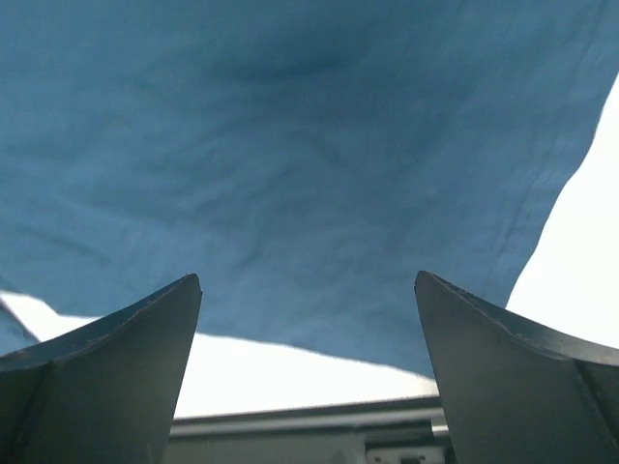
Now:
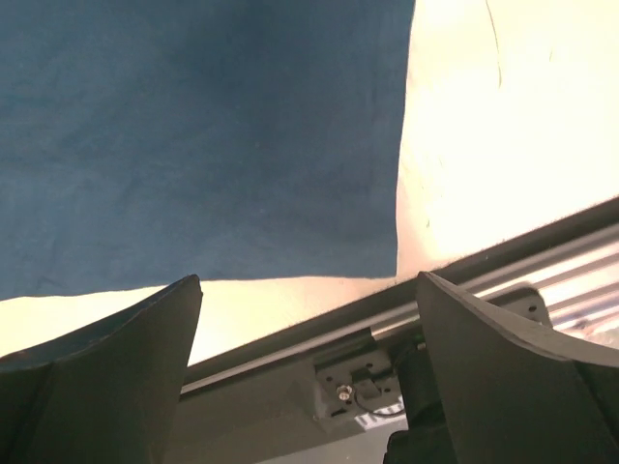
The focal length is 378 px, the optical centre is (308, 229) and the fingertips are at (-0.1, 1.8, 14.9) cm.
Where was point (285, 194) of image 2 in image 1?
[393, 295]
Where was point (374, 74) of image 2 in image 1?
[517, 213]
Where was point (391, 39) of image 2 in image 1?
[546, 185]
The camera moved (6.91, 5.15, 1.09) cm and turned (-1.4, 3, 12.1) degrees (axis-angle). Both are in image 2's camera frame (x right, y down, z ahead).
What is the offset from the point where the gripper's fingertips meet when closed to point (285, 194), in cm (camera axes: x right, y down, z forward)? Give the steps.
Same point in image 1: (393, 295)
Lens distortion: small
Corrected for the turn = (393, 295) rotated by (1.4, -3, -12.1) degrees = (383, 268)
Parallax in x = 383 - 285 = 98 px
Pixels from centre = 383 - 308 = 75 px
Depth = (focal length × move right - pixels from centre × move ahead) / parallax = (378 × 6.91 - 75 × 1.09) / 98 = (2611.98 - 81.75) / 98 = 2530.23 / 98 = 25.8 cm
Right of the camera = (x - centre x) × depth / focal length = (285 - 308) × 25.8 / 378 = -1.6 cm
Down from the camera = (y - centre y) × depth / focal length = (194 - 229) × 25.8 / 378 = -2.4 cm
From the fingertips = (right, down, depth) - fingertips = (-1.6, -2.4, 25.8) - (-0.1, 1.8, 14.9) = (-1.5, -4.2, 10.9) cm
Between the fingers? no
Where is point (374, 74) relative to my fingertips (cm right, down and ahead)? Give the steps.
Same point in image 1: (517, 213)
Lens distortion: small
Corrected for the turn = (517, 213) rotated by (1.4, -3, -12.1) degrees = (484, 164)
Parallax in x = 484 - 374 = 110 px
Pixels from centre = 484 - 308 = 176 px
Depth = (focal length × move right - pixels from centre × move ahead) / parallax = (378 × 6.91 - 176 × 1.09) / 110 = (2611.98 - 191.84) / 110 = 2420.14 / 110 = 22.0 cm
Right of the camera = (x - centre x) × depth / focal length = (374 - 308) × 22.0 / 378 = 3.8 cm
Down from the camera = (y - centre y) × depth / focal length = (74 - 229) × 22.0 / 378 = -9.0 cm
From the fingertips = (right, down, depth) - fingertips = (3.8, -9.0, 22.0) - (-0.1, 1.8, 14.9) = (3.9, -10.8, 7.1) cm
Between the fingers? no
